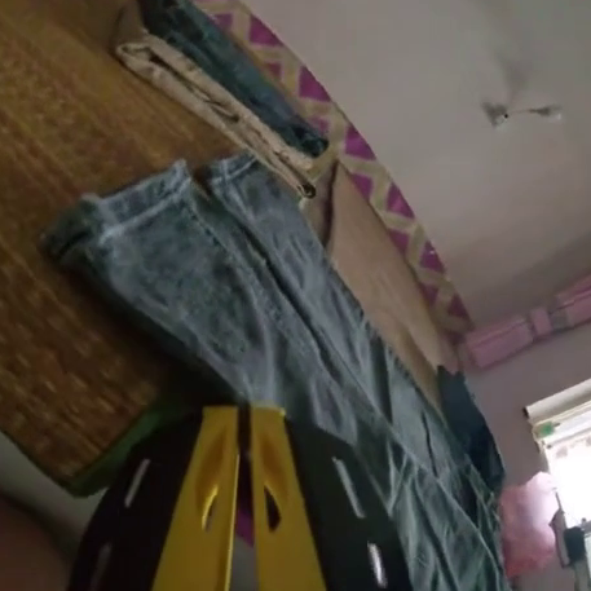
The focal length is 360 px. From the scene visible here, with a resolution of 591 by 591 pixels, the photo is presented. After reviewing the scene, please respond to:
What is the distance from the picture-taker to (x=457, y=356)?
236.8 cm

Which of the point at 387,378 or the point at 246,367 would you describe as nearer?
the point at 246,367

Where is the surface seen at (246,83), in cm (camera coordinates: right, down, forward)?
(-7.0, -35.9, 57.2)

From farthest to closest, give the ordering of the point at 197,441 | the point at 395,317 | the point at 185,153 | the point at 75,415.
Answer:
1. the point at 395,317
2. the point at 185,153
3. the point at 75,415
4. the point at 197,441

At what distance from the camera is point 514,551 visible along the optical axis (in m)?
1.052

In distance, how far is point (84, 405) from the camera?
16.4cm

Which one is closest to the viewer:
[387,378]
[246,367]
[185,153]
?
[246,367]

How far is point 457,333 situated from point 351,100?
1.710m

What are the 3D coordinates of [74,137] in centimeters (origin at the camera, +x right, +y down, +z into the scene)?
(-16.1, -13.3, 24.4)

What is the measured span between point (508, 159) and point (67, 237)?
100.71 inches

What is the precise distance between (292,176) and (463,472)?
79.9cm

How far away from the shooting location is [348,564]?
5.9 centimetres

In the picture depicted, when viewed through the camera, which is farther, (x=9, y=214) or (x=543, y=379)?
(x=543, y=379)

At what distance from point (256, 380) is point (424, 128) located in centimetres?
224.6

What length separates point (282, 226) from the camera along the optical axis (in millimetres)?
502

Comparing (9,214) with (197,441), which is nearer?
(197,441)

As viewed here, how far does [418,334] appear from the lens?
1258 millimetres

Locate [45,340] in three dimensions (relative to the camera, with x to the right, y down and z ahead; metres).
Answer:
(-0.127, 0.016, 0.159)

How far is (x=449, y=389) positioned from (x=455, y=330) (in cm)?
167.7

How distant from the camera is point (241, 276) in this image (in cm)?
31.7

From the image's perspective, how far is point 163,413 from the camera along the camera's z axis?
0.186 meters

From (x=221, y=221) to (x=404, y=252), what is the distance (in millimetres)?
2205

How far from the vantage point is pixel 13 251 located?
15.7cm
